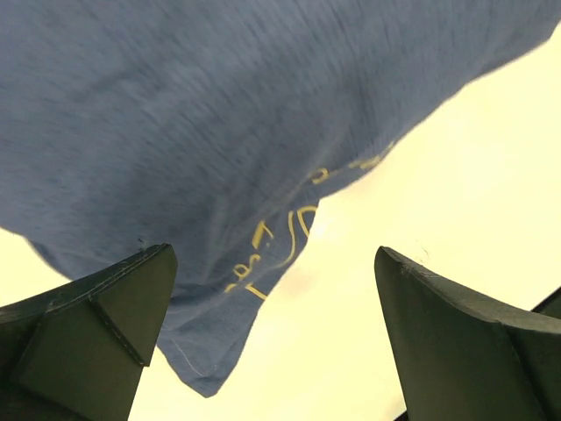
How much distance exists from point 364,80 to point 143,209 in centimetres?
11.3

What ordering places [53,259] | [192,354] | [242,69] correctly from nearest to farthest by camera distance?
[242,69]
[53,259]
[192,354]

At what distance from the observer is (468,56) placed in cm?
16.5

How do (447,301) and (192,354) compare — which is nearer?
(447,301)

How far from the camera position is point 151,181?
0.468ft

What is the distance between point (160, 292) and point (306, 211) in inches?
6.76

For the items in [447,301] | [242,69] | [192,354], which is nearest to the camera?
[447,301]

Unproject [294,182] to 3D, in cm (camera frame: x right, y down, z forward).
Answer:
(0.6, -1.6, 17.8)

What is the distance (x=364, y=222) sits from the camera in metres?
0.317

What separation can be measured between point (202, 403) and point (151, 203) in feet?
0.822

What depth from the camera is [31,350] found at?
7.0 cm

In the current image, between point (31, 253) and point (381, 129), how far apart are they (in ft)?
0.904

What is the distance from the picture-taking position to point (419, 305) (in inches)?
4.04

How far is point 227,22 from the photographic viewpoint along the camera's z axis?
11.8cm

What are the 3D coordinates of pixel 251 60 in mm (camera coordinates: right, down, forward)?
(-12, -56, 126)

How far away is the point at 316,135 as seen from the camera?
159mm

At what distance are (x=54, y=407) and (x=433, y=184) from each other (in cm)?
32.1

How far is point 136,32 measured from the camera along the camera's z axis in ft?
0.371

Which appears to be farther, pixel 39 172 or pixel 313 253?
pixel 313 253

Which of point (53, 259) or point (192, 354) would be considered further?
point (192, 354)

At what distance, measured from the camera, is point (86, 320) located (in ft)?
0.291

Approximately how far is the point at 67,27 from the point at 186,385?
11.86 inches

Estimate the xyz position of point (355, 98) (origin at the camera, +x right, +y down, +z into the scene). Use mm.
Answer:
(32, -53, 156)
